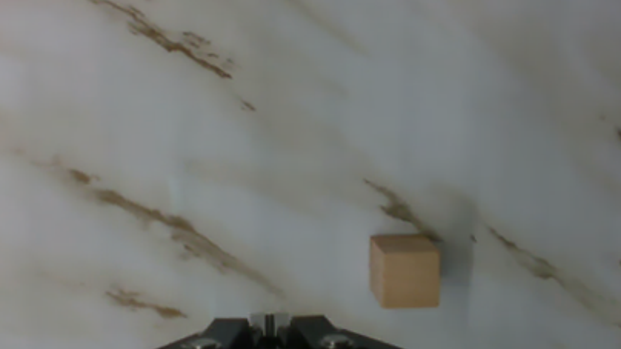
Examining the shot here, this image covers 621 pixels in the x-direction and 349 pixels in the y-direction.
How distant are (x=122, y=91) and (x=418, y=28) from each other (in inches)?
6.37

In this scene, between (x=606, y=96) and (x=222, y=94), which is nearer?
(x=222, y=94)

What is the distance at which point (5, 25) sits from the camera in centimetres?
34.6

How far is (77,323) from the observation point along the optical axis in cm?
38.2

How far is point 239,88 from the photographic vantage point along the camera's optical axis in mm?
367

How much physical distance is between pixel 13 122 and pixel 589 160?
12.41 inches

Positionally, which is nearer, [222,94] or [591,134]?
[222,94]

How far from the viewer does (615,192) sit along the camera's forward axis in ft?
1.328

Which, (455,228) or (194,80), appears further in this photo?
(455,228)

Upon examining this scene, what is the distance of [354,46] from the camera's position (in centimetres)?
37.0

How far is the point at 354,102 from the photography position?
1.234ft

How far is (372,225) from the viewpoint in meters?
0.391

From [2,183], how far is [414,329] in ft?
0.791

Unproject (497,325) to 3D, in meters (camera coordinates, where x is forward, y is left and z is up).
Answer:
(0.412, -0.107, -0.086)

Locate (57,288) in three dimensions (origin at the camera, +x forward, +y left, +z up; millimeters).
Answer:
(377, 137, -62)

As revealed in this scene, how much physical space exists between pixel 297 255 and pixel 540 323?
0.148 metres

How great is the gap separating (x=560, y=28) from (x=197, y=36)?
19.7 centimetres

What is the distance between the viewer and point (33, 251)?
37.1cm

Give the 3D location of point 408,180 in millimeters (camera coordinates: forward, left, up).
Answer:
(388, -54, -3)

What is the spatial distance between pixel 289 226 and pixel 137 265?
0.086m

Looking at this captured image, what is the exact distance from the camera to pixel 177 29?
0.357 meters
